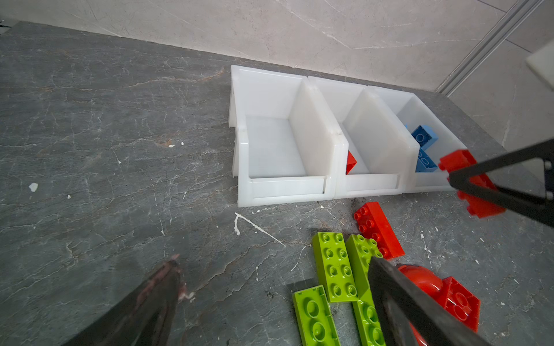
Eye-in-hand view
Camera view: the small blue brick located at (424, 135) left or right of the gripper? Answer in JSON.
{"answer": "right"}
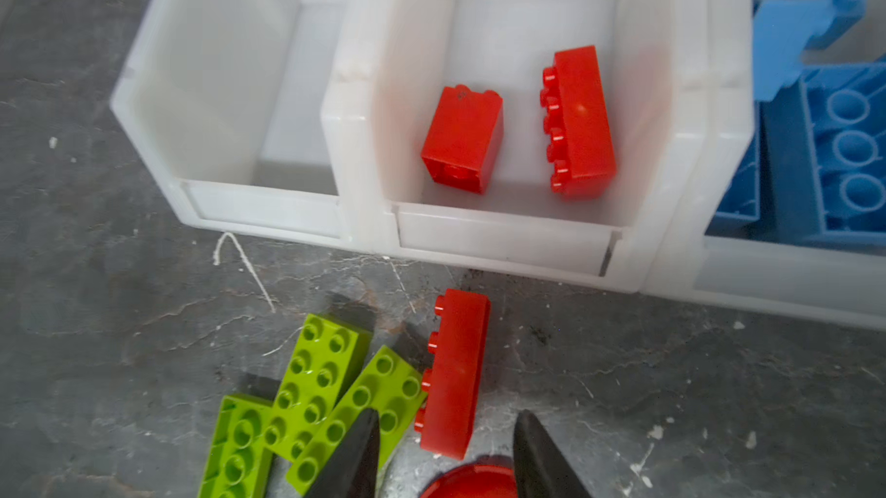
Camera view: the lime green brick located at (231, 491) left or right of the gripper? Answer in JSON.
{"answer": "left"}
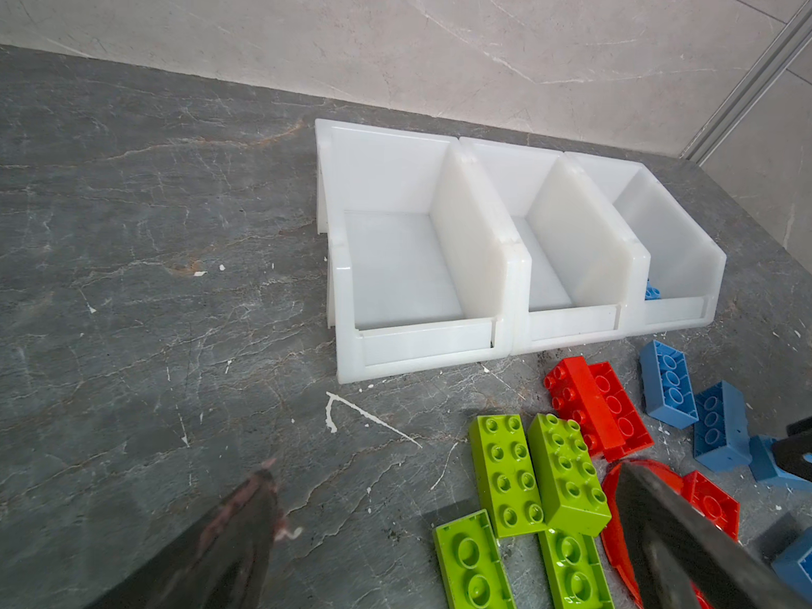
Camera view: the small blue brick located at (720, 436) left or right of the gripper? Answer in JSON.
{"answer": "right"}
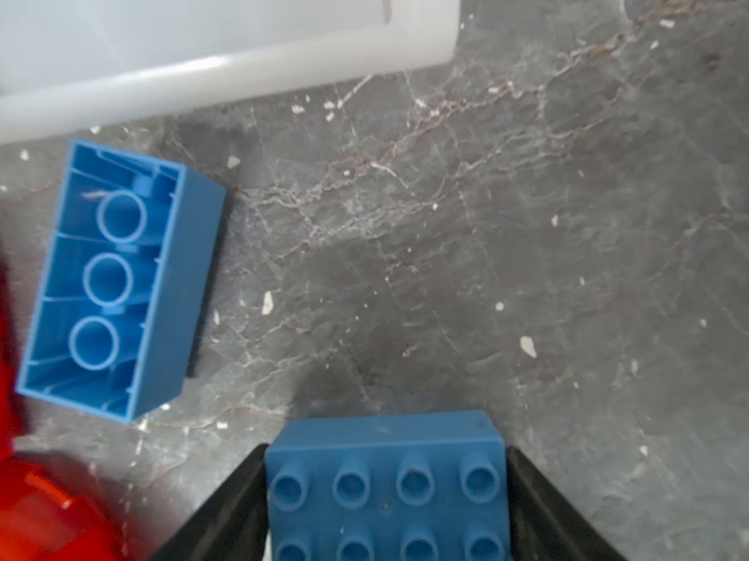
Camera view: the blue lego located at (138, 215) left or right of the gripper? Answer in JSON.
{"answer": "left"}
